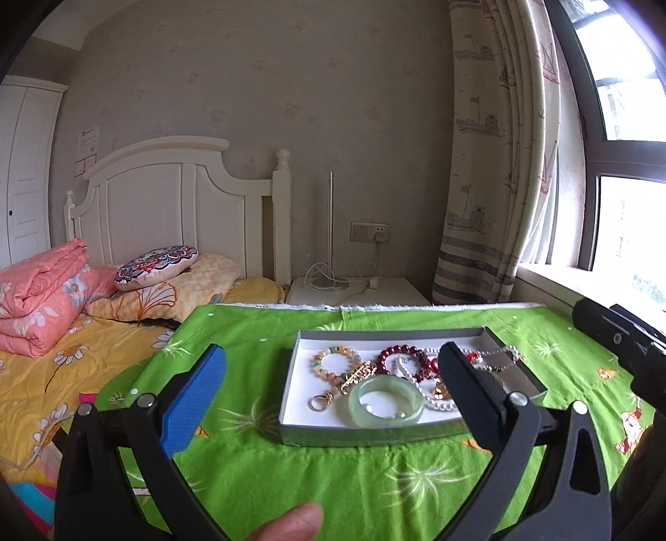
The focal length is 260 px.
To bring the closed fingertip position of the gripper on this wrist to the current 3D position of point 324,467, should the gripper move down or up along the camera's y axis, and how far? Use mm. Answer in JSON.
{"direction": "down", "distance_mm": 127}

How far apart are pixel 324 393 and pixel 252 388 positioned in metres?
0.082

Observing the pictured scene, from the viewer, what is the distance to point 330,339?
345 millimetres

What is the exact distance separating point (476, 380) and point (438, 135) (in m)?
1.221

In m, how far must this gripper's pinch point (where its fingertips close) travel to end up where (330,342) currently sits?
0.222

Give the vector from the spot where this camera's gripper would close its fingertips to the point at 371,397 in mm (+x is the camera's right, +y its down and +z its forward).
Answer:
(43, 99, 122)

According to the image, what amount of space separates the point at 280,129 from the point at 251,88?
272mm

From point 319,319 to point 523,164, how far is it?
67.3cm

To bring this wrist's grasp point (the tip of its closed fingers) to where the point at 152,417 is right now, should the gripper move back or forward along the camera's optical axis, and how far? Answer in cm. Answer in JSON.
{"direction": "back", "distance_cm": 7.5}

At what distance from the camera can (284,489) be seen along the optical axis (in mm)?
146

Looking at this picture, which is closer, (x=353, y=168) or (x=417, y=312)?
(x=417, y=312)

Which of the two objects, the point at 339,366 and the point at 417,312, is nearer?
the point at 339,366

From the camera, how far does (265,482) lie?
0.493 ft

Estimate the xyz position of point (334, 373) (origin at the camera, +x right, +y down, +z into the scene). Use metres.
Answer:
(0.003, 0.121, 0.296)

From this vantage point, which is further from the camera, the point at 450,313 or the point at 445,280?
the point at 445,280

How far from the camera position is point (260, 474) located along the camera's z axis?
15.7 cm

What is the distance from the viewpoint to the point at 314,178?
103.9cm

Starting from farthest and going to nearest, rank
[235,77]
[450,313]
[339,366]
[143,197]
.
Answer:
[143,197]
[235,77]
[450,313]
[339,366]

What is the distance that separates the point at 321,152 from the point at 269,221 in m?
0.372

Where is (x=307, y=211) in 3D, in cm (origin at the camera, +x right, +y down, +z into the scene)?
(-10.3, -26.9, 107.7)

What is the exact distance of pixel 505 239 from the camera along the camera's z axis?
2.180 feet

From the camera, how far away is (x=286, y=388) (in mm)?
229

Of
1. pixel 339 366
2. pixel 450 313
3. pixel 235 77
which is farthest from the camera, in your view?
pixel 235 77

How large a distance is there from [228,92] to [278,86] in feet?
0.797

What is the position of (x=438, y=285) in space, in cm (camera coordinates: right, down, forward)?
(39.7, 4.1, 89.8)

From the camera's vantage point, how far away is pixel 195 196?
996 millimetres

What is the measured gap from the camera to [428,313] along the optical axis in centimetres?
46.0
